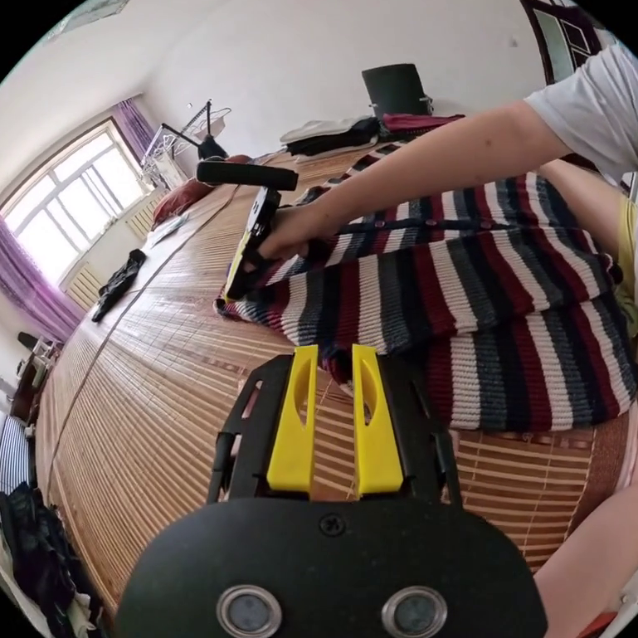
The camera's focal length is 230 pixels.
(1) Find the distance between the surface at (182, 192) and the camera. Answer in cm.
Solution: 157
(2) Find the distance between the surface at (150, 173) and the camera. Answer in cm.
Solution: 334
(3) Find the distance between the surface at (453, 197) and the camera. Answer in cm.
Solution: 55
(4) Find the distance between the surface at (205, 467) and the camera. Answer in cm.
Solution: 32
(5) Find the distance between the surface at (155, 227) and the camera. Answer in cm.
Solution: 178
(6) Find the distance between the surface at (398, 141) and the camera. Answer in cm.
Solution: 90
